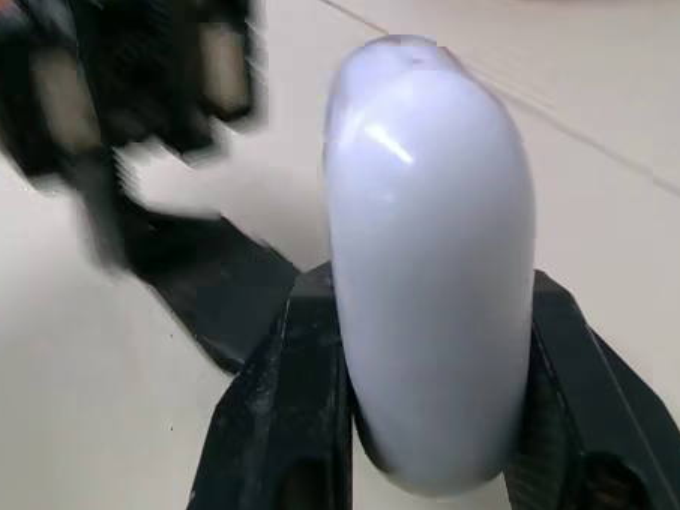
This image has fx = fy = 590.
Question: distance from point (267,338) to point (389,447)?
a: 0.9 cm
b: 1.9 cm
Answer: b: 1.9 cm

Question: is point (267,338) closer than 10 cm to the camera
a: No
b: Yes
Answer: b: Yes

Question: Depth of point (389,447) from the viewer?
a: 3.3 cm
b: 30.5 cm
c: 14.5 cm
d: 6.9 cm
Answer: d: 6.9 cm

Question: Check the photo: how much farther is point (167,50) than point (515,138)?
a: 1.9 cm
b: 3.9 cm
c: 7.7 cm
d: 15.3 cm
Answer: c: 7.7 cm

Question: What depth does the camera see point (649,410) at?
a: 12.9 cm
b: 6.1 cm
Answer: b: 6.1 cm

